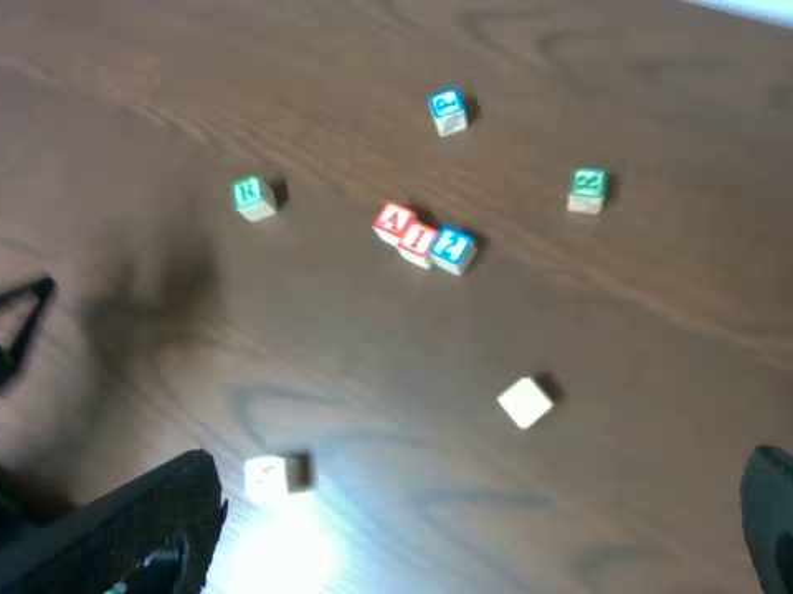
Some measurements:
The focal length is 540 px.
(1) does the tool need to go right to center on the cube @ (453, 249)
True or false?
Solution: False
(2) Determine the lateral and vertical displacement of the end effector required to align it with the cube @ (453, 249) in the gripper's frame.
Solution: Left: 2.0 centimeters; down: 9.2 centimeters
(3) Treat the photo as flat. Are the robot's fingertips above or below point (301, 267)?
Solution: Below
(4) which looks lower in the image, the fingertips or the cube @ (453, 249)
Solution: The fingertips
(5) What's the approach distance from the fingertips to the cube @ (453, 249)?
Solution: About 38.1 centimeters
